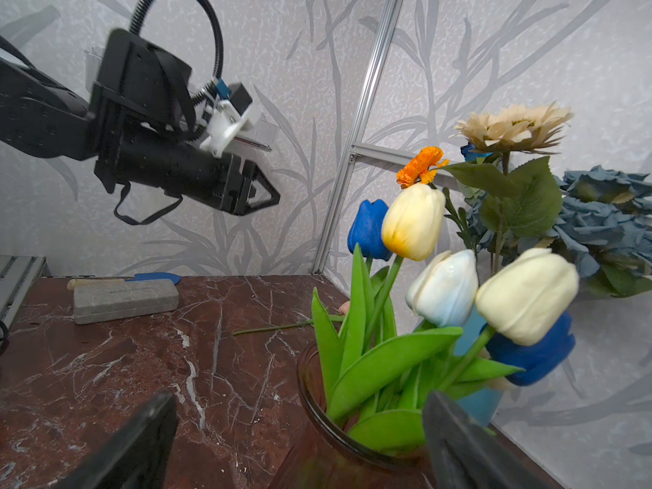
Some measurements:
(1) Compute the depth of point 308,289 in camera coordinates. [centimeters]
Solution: 78
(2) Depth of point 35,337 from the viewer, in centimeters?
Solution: 36
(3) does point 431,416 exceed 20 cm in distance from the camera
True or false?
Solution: False.
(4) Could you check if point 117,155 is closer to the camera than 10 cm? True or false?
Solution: False.
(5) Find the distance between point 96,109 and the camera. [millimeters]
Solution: 229
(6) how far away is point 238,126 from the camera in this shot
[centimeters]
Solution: 34
